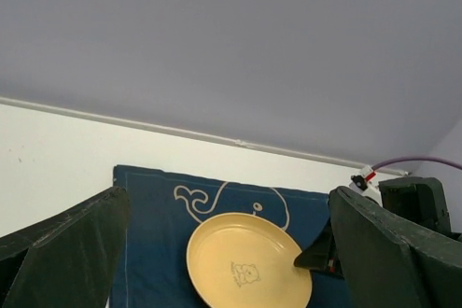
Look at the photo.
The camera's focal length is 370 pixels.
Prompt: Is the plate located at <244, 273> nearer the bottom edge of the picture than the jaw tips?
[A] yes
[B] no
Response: A

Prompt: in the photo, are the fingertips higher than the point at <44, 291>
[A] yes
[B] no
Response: A

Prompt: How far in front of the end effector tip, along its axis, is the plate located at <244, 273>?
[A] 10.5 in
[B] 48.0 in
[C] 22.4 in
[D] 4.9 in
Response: D

